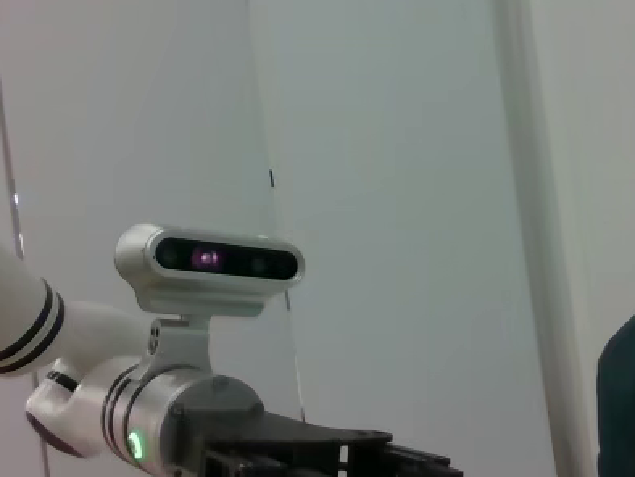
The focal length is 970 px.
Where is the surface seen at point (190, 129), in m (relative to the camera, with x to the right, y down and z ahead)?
(-0.186, -0.161, 1.463)

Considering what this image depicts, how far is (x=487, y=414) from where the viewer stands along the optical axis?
1.414 metres

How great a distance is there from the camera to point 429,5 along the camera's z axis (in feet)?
4.591

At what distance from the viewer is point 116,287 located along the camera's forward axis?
1.471 m

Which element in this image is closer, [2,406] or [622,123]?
[622,123]

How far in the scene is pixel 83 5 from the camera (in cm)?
145.7

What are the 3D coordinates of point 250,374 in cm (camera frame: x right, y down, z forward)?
(-9.9, 20.3, 147.9)

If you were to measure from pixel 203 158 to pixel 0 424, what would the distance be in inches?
18.74

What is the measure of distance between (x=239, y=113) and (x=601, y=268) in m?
0.584

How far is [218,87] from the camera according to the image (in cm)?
145.8

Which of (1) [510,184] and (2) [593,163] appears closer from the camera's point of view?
(2) [593,163]

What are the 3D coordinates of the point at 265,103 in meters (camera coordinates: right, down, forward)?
(-0.077, -0.197, 1.437)

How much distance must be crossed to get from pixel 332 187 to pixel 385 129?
11.6 centimetres

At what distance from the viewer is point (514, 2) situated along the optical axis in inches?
53.11

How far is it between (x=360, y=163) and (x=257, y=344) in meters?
0.312

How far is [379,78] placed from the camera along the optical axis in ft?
4.657

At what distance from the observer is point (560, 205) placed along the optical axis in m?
1.287

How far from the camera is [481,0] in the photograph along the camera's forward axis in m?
1.387

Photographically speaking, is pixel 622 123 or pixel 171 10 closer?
pixel 622 123

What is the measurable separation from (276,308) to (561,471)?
1.587 ft

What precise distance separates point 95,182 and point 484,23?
0.612 m
